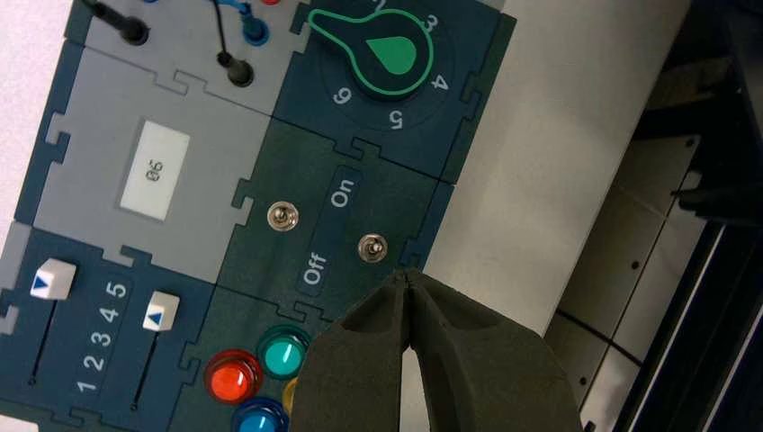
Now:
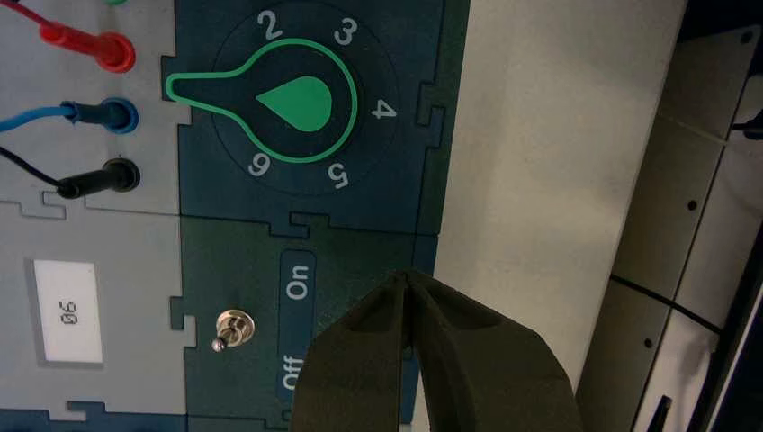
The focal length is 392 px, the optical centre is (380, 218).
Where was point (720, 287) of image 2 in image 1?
[647, 332]
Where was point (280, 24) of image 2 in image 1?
[388, 5]
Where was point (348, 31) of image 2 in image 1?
[431, 24]
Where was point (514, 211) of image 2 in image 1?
[500, 215]
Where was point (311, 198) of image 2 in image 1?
[372, 131]
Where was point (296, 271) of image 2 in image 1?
[343, 184]
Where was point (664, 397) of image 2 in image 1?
[590, 423]
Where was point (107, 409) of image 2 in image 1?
[152, 262]
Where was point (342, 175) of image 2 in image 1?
[399, 120]
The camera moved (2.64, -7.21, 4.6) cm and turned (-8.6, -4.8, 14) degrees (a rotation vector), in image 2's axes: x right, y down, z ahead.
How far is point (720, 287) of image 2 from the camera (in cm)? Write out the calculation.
Same point in image 1: (647, 332)
Lens distortion: small
Without the rotation = (647, 332) rotated by (8.6, 4.8, -14) degrees = (706, 202)
Shift in y = 202 - 287 = -85 px
Pixels from centre = 202 - 218 = -16 px
Depth = (focal length · move down - pixels from centre · move ahead) / shift = (392 · (-7.21) - (-16) · 4.6) / (-85) = (-2826.32 - (-73.6)) / (-85) = -2752.72 / (-85) = 32.4 cm
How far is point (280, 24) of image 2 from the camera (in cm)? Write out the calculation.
Same point in image 1: (388, 5)
Lens distortion: small
Without the rotation = (388, 5) rotated by (8.6, 4.8, -14) degrees = (358, -77)
Shift in y = -77 - 24 = -101 px
Pixels from centre = -77 - 218 = -295 px
Depth = (focal length · move down - pixels from centre · move ahead) / shift = (392 · (-7.21) - (-295) · 4.6) / (-101) = (-2826.32 - (-1357)) / (-101) = -1469.32 / (-101) = 14.5 cm
